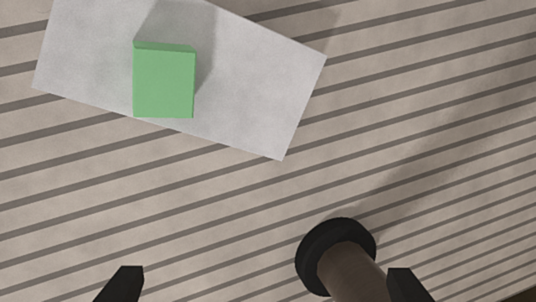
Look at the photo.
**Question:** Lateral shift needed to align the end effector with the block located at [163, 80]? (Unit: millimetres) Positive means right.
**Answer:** -65

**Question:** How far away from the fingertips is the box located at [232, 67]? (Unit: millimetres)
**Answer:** 222

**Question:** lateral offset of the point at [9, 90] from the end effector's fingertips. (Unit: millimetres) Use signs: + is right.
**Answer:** -185

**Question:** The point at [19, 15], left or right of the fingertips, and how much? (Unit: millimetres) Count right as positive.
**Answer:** -170

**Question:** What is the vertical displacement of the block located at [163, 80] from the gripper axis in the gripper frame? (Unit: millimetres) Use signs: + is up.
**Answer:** 7

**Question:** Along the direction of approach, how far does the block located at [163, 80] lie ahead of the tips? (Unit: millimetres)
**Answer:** 173

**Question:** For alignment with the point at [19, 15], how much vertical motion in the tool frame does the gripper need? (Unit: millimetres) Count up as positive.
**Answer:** 42

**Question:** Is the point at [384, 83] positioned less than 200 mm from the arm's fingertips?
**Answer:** No.

